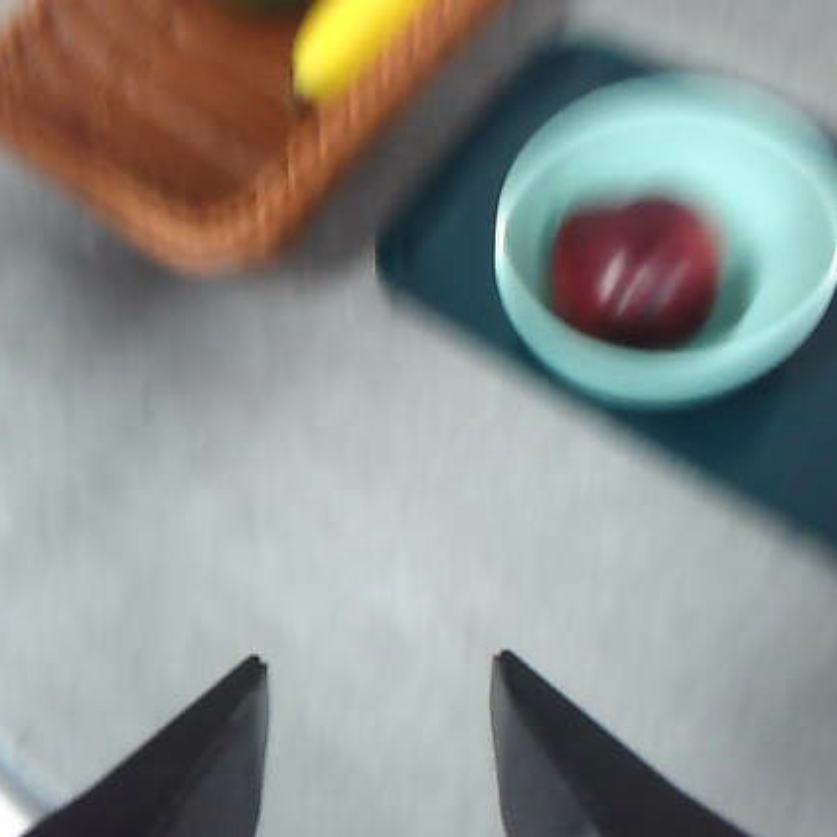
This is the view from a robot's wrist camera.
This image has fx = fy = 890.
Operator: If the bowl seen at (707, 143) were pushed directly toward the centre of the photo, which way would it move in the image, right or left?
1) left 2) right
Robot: 1)
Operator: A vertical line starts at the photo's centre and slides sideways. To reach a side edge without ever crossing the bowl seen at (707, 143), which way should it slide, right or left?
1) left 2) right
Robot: 1)
